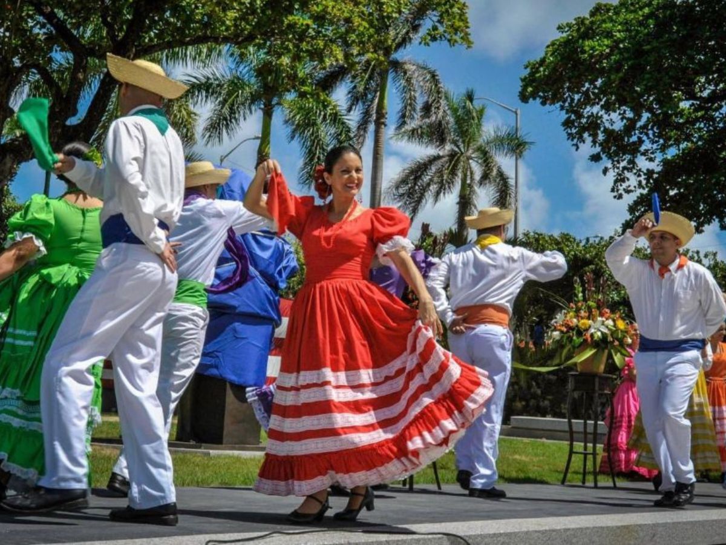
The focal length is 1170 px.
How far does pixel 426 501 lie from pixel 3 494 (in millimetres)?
3056

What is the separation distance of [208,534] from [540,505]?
153 inches

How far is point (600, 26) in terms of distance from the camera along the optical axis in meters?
29.5

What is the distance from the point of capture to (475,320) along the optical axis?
9492 mm

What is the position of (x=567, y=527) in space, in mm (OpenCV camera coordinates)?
(1109, 1378, 6340)

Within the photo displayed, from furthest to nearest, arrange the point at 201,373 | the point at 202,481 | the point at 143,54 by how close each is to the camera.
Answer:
1. the point at 143,54
2. the point at 201,373
3. the point at 202,481

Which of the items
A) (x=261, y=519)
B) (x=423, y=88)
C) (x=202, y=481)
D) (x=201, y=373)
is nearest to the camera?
(x=261, y=519)

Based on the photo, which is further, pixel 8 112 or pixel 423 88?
pixel 423 88

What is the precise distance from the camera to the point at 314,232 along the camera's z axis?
254 inches

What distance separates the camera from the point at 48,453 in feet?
17.8

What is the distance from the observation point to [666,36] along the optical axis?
90.3ft

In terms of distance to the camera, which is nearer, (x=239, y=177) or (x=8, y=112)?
(x=239, y=177)

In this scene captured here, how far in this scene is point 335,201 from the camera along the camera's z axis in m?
6.53

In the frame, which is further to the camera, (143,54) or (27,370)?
(143,54)

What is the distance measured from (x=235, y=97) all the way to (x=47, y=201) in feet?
95.8

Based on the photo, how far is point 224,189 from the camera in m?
10.2

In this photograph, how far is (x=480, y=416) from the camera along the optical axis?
9141 millimetres

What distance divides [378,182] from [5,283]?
34340mm

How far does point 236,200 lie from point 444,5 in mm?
13967

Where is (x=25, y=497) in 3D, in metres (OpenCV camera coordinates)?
(-1.59, 1.06, 5.52)

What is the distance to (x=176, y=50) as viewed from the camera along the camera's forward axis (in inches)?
1040

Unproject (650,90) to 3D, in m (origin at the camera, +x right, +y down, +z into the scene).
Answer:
(6.67, -4.22, 27.19)

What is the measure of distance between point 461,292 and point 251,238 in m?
2.50
